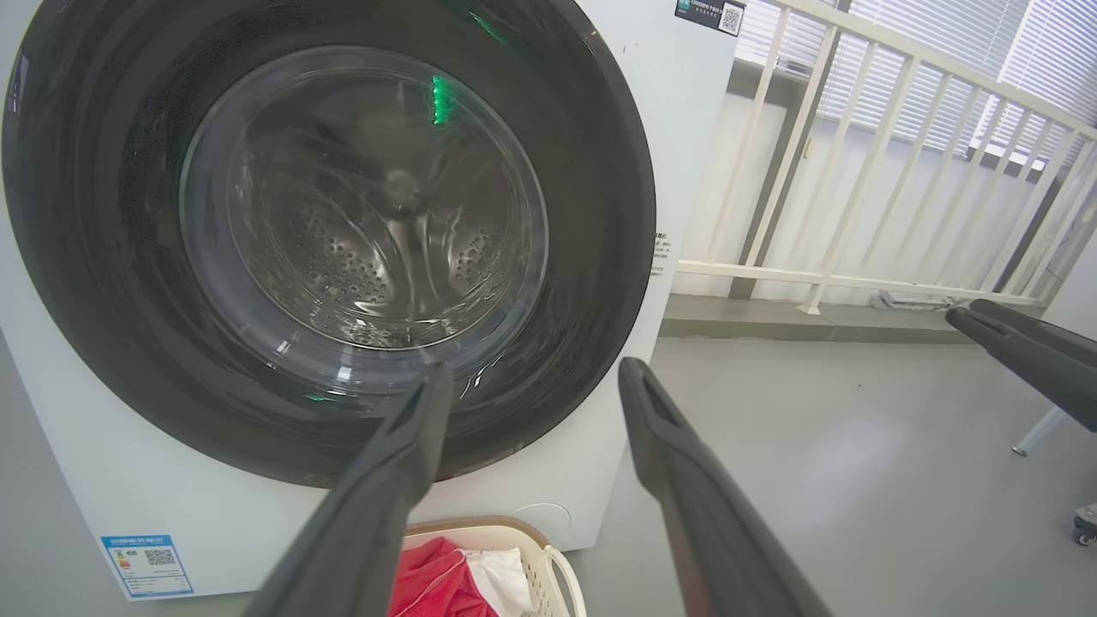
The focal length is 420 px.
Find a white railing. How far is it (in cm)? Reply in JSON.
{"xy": [912, 271], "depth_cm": 180.2}
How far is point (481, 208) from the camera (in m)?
0.40
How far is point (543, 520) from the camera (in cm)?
53.4
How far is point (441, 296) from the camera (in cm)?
43.6
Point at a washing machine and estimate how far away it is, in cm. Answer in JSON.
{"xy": [344, 191], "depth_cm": 37.0}
